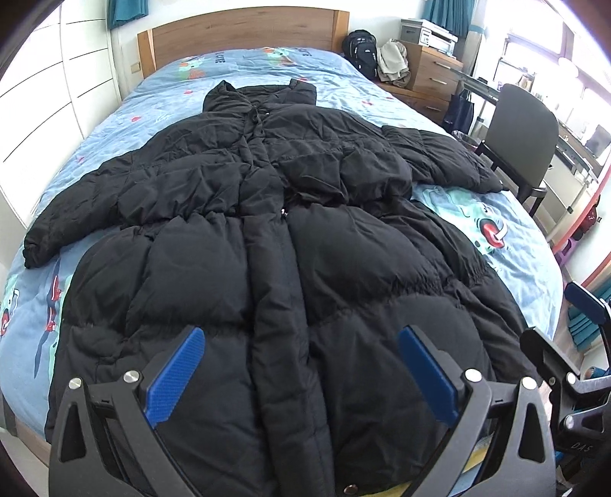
Report the depth value at point (430,355). In cm, please.
=> It's 7.9 cm away.
Camera-to-point (188,319) range, in cm?
=> It's about 16.8 cm away.
How far does the camera sit from point (161,158), in cm?
=> Maybe 35.5 cm.
Which of point (271,103) or point (381,411) is the shorter distance from the camera?
=> Point (381,411) is in front.
